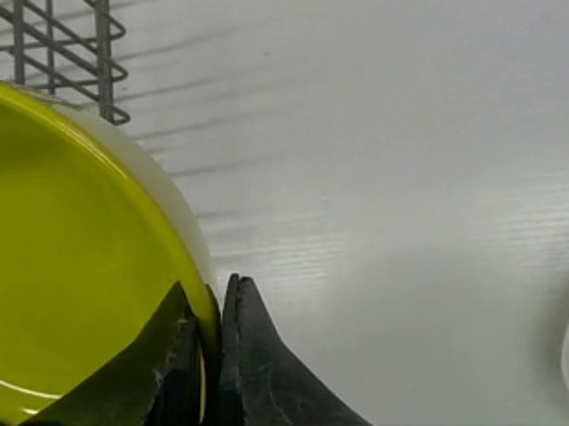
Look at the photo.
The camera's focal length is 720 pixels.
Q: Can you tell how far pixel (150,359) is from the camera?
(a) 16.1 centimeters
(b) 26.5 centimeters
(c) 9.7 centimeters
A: c
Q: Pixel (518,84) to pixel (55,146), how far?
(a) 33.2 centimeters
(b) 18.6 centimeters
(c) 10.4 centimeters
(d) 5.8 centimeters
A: a
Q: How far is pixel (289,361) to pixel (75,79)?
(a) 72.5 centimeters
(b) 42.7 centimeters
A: b
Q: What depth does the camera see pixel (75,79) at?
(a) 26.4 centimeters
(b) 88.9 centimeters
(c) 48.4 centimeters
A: c
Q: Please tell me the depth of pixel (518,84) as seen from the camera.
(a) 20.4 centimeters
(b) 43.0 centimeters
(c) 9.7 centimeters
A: b
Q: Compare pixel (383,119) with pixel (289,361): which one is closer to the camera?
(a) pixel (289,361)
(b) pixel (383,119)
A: a
